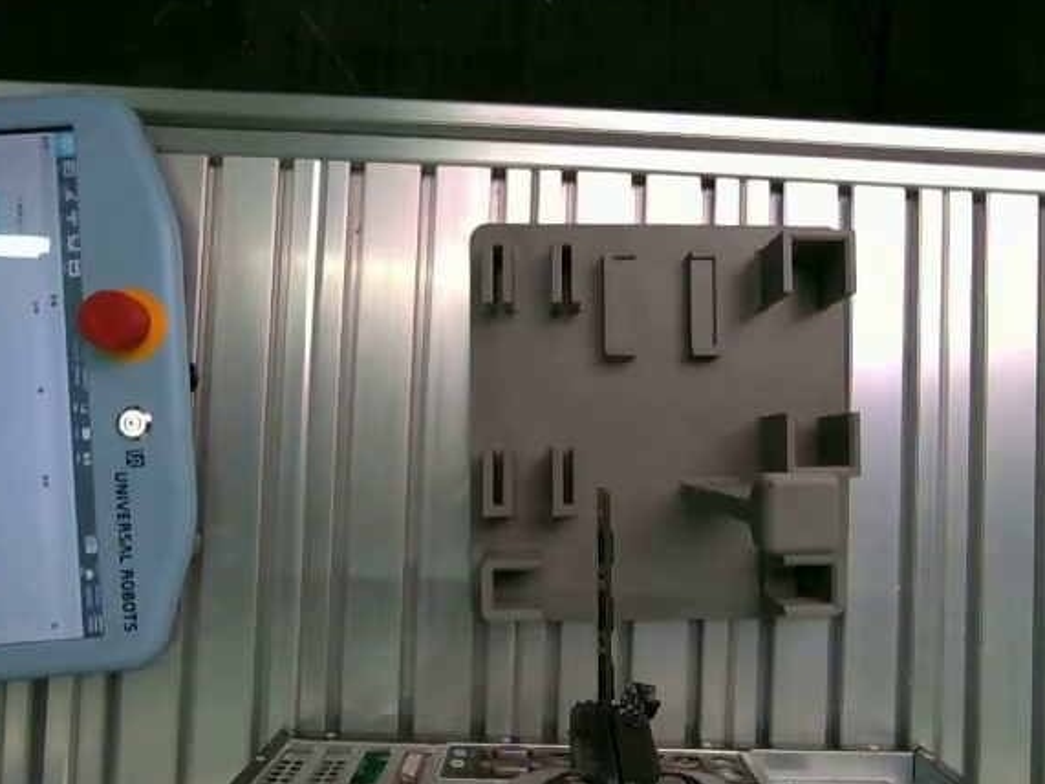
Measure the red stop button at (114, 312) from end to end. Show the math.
Real span ~ 2.9 cm
Edge pixels: (114, 290), (114, 350)
Span in pixels = 350 - 290 = 60 px
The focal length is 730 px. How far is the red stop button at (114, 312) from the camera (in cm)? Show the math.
Depth = focal length * real span / span in pixels = 730 * 2.9 / 60 = 35.3 cm
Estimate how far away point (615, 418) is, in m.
0.40
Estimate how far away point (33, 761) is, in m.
0.39
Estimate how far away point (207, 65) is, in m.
1.18
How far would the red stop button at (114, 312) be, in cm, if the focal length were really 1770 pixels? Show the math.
Depth = focal length * real span / span in pixels = 1770 * 2.9 / 60 = 85.5 cm
